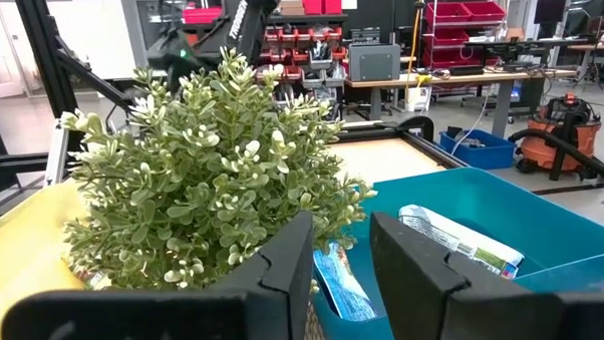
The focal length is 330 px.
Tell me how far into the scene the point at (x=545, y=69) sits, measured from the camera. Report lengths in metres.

2.408 m

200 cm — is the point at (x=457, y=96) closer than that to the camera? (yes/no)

No

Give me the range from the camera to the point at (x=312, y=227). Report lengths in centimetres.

9.3 cm

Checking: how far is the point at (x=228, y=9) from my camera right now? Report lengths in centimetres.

66.0 cm

